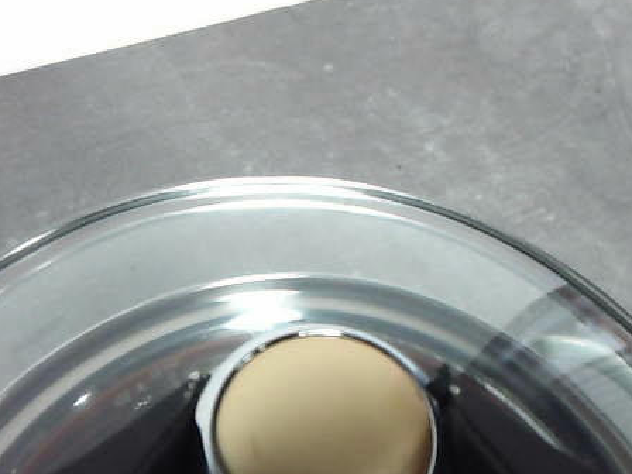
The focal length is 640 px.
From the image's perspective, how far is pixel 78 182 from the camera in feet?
1.635

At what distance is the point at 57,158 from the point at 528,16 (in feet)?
1.614

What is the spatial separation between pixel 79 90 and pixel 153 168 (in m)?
0.136

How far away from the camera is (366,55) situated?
24.84 inches

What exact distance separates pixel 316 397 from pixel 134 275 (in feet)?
0.289

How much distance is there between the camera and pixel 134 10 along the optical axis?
622mm

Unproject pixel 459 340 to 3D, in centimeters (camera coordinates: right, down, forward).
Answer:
(3.9, 2.8, 17.1)

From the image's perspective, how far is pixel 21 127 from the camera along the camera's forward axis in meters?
0.550

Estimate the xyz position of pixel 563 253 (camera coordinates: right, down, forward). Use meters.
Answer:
(0.175, 0.012, 0.453)

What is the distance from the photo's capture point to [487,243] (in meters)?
0.196

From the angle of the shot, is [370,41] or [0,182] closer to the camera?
[0,182]

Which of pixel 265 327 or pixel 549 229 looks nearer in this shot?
pixel 265 327

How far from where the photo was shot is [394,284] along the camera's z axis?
0.605 feet

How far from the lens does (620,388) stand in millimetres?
161

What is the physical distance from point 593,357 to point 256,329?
90mm

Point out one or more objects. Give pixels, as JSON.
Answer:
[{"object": "lid", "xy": [282, 248]}]

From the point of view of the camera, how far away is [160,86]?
590mm

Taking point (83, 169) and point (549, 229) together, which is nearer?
point (549, 229)
